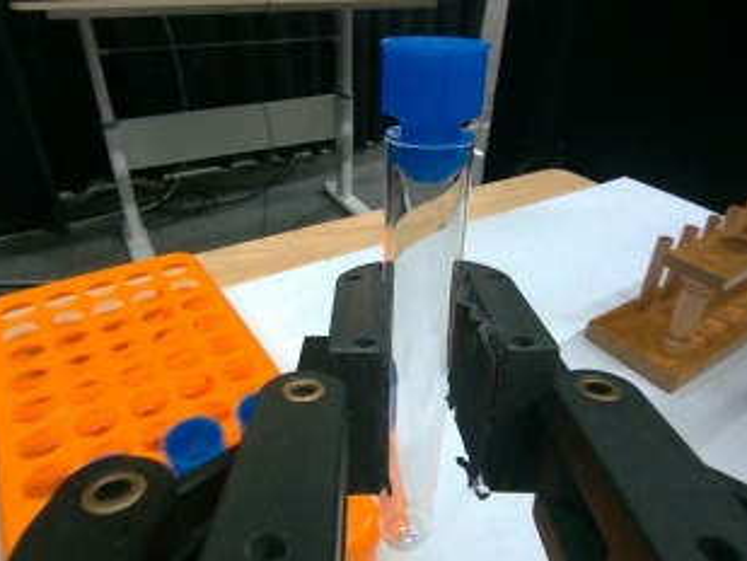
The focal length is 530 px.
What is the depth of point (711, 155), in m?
1.062
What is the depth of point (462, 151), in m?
0.069
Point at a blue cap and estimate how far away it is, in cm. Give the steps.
Location: (433, 90)
Edges: (383, 108), (482, 108)
Apparent size = 482 - 383 = 99 px
Actual size ≈ 1.3 cm
Depth = focal length * actual size / apparent size = 530 * 1.3 / 99 = 7.0 cm
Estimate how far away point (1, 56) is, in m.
1.230
